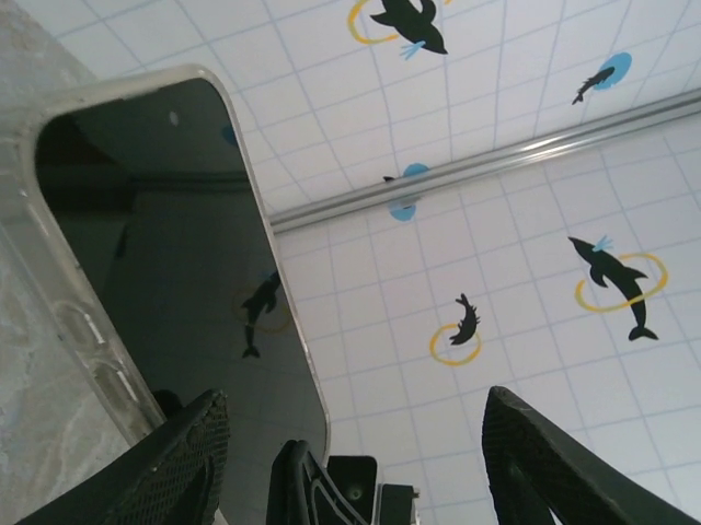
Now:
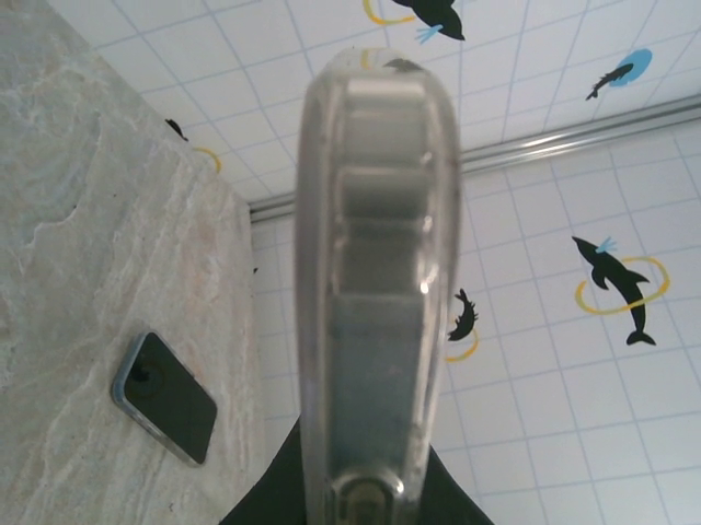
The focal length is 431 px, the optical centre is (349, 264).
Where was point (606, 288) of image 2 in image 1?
[605, 285]
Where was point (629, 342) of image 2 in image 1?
[631, 338]
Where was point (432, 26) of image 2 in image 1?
[415, 43]
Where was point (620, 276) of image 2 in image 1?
[618, 273]
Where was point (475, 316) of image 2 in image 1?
[477, 319]
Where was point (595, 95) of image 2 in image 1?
[580, 99]
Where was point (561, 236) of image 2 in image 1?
[557, 237]
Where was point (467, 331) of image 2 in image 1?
[469, 335]
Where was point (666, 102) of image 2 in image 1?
[652, 102]
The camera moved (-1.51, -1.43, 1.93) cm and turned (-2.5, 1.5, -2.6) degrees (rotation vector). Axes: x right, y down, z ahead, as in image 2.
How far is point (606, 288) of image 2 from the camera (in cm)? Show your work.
In image 1: (605, 285)
Lens distortion: small
With the camera's turn undone = (605, 285) rotated by (2.5, -1.5, 2.6) degrees = (589, 277)
Parallax in x = 589 - 606 = -17 px
Pixels from centre = 589 - 349 = 240 px
Depth = (focal length × move right - pixels from centre × move ahead) / parallax = (431 × (-1.51) - 240 × 1.93) / (-17) = (-650.81 - 463.2) / (-17) = -1114.01 / (-17) = 65.5 cm
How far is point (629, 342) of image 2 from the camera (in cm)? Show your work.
In image 1: (631, 338)
Lens distortion: small
With the camera's turn undone = (631, 338) rotated by (2.5, -1.5, 2.6) degrees = (610, 330)
Parallax in x = 610 - 629 = -19 px
Pixels from centre = 610 - 349 = 261 px
Depth = (focal length × move right - pixels from centre × move ahead) / parallax = (431 × (-1.51) - 261 × 1.93) / (-19) = (-650.81 - 503.73) / (-19) = -1154.54 / (-19) = 60.8 cm
